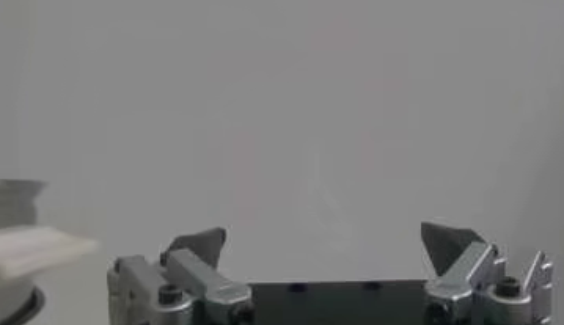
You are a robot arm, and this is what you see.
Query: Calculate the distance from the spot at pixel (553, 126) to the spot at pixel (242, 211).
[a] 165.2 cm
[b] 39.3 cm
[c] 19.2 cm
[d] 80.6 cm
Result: [b] 39.3 cm
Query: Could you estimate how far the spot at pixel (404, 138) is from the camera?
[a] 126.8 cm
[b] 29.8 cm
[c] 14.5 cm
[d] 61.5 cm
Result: [d] 61.5 cm
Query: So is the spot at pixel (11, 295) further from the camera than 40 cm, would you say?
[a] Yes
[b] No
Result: [b] No
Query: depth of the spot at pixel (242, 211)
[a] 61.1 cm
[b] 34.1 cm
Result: [a] 61.1 cm
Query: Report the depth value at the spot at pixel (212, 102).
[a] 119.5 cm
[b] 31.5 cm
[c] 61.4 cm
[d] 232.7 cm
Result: [c] 61.4 cm
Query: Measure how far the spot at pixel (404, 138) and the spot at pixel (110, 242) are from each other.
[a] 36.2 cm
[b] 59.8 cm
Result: [a] 36.2 cm
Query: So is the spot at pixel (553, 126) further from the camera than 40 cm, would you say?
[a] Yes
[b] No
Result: [a] Yes
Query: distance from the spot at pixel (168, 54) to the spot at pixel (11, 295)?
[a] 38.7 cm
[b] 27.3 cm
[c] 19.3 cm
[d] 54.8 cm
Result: [a] 38.7 cm
